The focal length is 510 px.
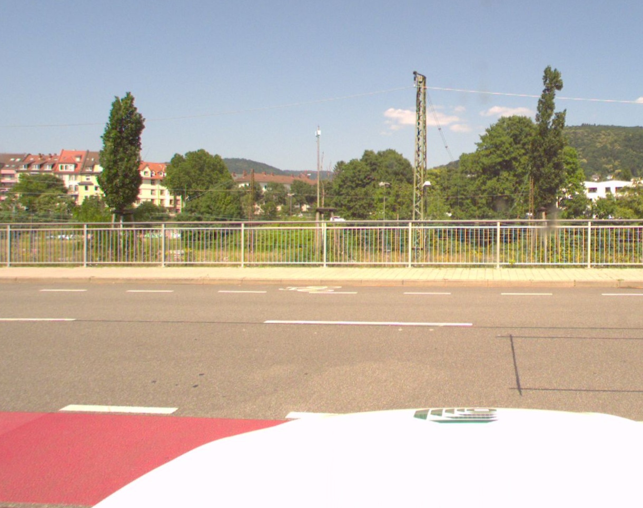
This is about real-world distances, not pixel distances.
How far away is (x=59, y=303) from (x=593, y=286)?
34.8 ft

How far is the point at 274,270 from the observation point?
571 inches

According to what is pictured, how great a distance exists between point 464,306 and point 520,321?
1591 millimetres

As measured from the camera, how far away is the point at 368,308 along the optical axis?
8.67 m

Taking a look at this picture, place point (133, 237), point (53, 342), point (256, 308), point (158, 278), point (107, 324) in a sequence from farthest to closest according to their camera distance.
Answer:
point (133, 237)
point (158, 278)
point (256, 308)
point (107, 324)
point (53, 342)

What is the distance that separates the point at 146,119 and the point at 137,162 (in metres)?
1.54

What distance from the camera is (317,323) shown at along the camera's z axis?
7.56 metres

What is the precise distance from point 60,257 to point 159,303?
907 centimetres

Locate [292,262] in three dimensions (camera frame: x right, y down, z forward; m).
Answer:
(-0.65, 0.23, 15.49)

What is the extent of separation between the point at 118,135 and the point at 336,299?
478 inches

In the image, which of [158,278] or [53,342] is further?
[158,278]

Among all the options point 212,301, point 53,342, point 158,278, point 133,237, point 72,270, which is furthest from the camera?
point 133,237

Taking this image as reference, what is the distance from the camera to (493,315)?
7.39 metres

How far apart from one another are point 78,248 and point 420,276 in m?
12.5

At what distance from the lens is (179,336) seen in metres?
7.28

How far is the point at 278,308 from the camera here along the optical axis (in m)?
9.05

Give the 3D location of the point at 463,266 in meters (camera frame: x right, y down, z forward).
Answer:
(4.16, 0.37, 14.27)

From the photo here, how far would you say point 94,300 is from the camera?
436 inches

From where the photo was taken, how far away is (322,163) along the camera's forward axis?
659 inches

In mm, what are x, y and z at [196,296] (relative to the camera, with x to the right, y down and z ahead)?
(-2320, 797, 11337)

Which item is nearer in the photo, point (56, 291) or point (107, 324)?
point (107, 324)

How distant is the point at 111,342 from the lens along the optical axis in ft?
23.7

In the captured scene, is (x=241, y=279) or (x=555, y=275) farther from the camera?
(x=241, y=279)
